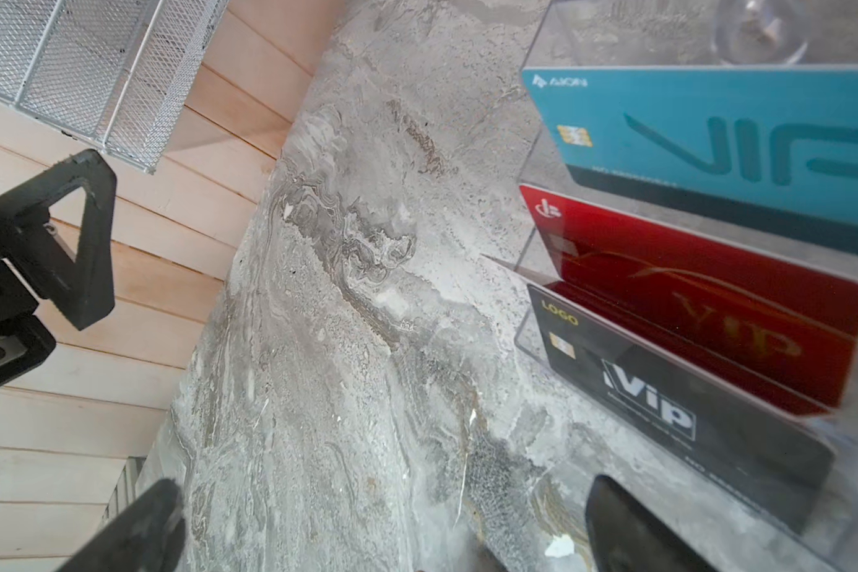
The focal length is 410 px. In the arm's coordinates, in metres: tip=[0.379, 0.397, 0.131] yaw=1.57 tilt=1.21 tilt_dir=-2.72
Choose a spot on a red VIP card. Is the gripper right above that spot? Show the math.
Red VIP card: at (762, 318)
Spot straight below the gripper: (591, 514)
Offset right in the picture ≈ 0.075 m
Offset up in the picture ≈ 0.035 m
Picture right, in the arm's axes = (cos(yaw), sin(yaw)) = (cos(1.57), sin(1.57)) = (0.001, 1.000)
Picture up, in the arm's axes = (-sin(yaw), cos(yaw)) = (-1.000, 0.001)
Move = offset right × picture right + offset up × picture up = 0.075 × (0.001, 1.000) + 0.035 × (-1.000, 0.001) = (-0.035, 0.075) m
Target = tip + move = (0.379, 0.397) + (-0.035, 0.075) = (0.344, 0.472) m
Length of the move = √((-0.035)² + 0.075²) = 0.083 m
Lined up (within 0.02 m)? 0.083 ≥ 0.02, so no
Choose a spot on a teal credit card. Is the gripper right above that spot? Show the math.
Teal credit card: at (803, 153)
Spot straight below the gripper: (591, 514)
Offset right in the picture ≈ 0.094 m
Offset up in the picture ≈ 0.056 m
Picture right, in the arm's axes = (cos(yaw), sin(yaw)) = (cos(1.57), sin(1.57)) = (0.001, 1.000)
Picture up, in the arm's axes = (-sin(yaw), cos(yaw)) = (-1.000, 0.001)
Move = offset right × picture right + offset up × picture up = 0.094 × (0.001, 1.000) + 0.056 × (-1.000, 0.001) = (-0.056, 0.094) m
Target = tip + move = (0.379, 0.397) + (-0.056, 0.094) = (0.323, 0.491) m
Length of the move = √((-0.056)² + 0.094²) = 0.109 m
Lined up (within 0.02 m)? 0.109 ≥ 0.02, so no
